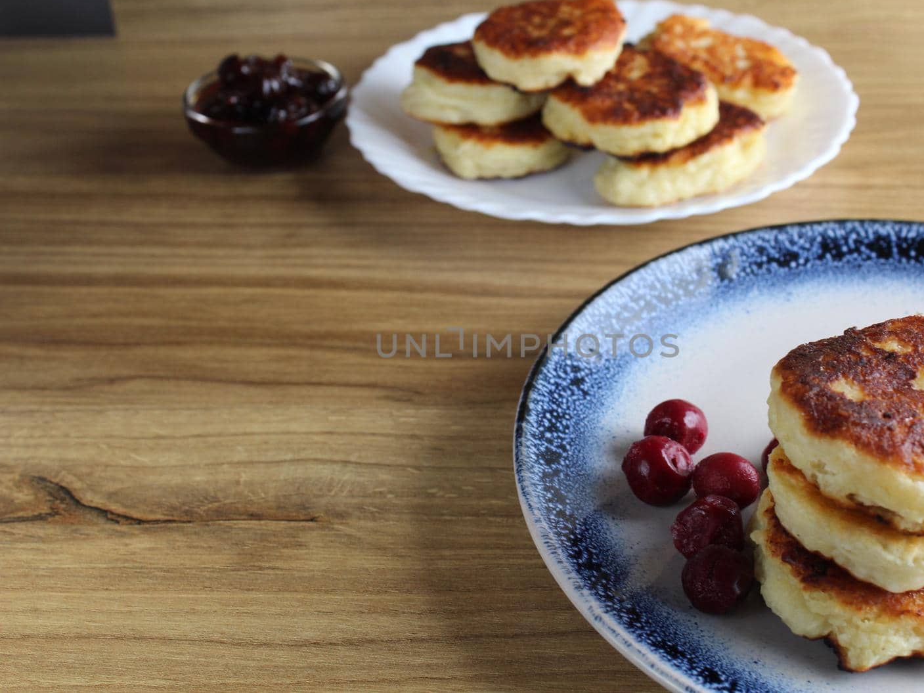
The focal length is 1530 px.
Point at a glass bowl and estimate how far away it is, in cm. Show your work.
Location: (267, 135)
Opposite edges: (192, 129), (345, 114)
Apparent span = √((345 − 192)² + (129 − 114)²) = 154 px
Physical span ≈ 6.2 cm
Distance = focal length × physical span / apparent span = 1530 × 6.2 / 154 = 61.6 cm
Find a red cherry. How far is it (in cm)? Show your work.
Location: (658, 470)
Opposite edges: (635, 443), (681, 496)
Apparent span = √((681 − 635)² + (496 − 443)²) = 70 px
Physical span ≈ 1.9 cm
Distance = focal length × physical span / apparent span = 1530 × 1.9 / 70 = 41.5 cm
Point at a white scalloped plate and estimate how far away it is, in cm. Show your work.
Location: (574, 179)
Opposite edges: (351, 141), (856, 112)
Apparent span = √((856 − 351)² + (141 − 112)²) = 506 px
Physical span ≈ 19.6 cm
Distance = focal length × physical span / apparent span = 1530 × 19.6 / 506 = 59.3 cm
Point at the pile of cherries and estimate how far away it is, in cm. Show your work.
Location: (712, 506)
Opposite edges: (661, 403), (735, 605)
Apparent span = √((735 − 661)² + (605 − 403)²) = 215 px
Physical span ≈ 5.9 cm
Distance = focal length × physical span / apparent span = 1530 × 5.9 / 215 = 42.0 cm
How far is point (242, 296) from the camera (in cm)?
54.7
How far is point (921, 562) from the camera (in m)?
0.362
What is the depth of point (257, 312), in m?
0.537
